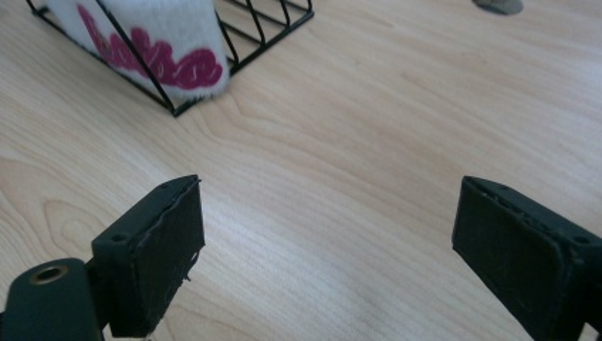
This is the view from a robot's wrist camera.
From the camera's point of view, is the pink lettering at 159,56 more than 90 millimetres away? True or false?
True
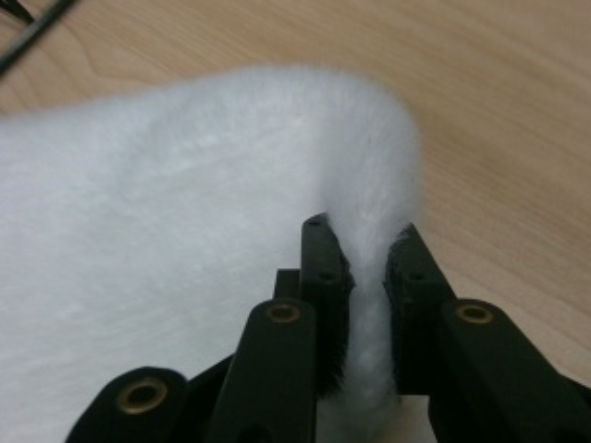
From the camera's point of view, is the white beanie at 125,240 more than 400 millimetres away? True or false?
False
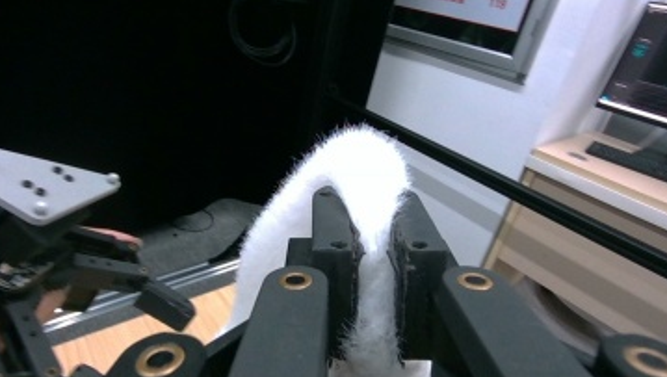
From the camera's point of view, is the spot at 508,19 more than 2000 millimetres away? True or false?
False
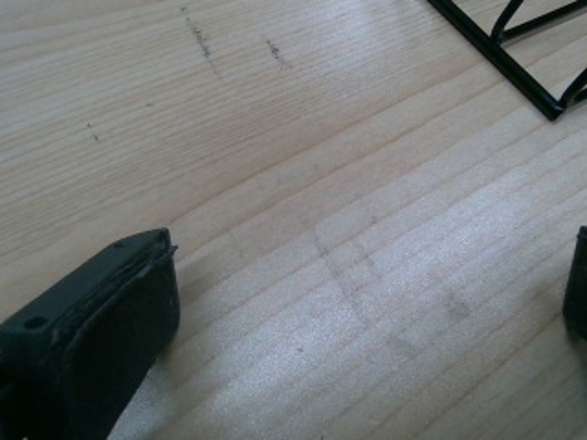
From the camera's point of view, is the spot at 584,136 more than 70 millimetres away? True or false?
True
